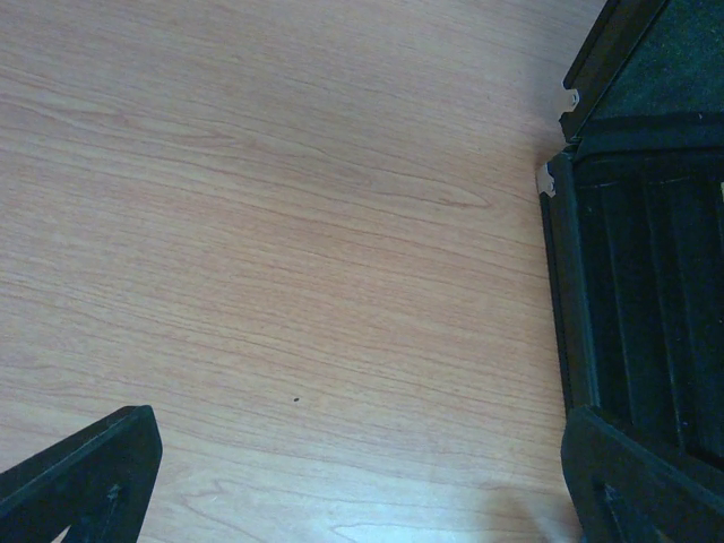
In the wrist image, what vertical offset does the black case at (631, 195) have from the end effector's pointing axis?
up 0.005 m
What forward advance puts the fingertips level with the black case at (631, 195)?
A. 0.109 m
B. 0.182 m
C. 0.065 m
D. 0.039 m
B. 0.182 m
what sideways move puts the gripper in line with the black case at (631, 195)?
A. left 0.159 m
B. right 0.159 m
B. right 0.159 m
